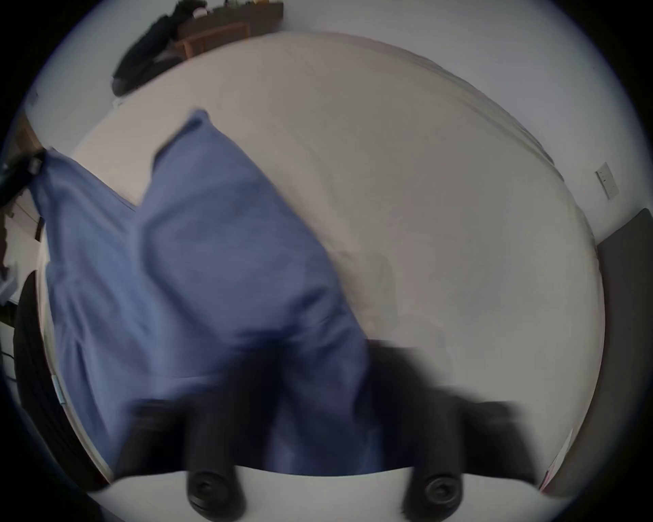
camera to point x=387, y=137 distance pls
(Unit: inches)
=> About 6.7 inches from the camera.
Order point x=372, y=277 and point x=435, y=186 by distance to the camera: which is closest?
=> Point x=372, y=277 is nearer the lens.
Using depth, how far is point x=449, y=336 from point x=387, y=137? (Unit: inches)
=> The distance is about 7.7 inches.
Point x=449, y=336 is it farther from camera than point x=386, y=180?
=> No
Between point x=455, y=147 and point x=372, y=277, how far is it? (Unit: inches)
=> Best guess: 8.4 inches.
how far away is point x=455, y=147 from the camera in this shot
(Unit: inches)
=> Close to 7.1 inches.
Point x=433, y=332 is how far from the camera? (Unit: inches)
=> Looks like 4.5 inches.
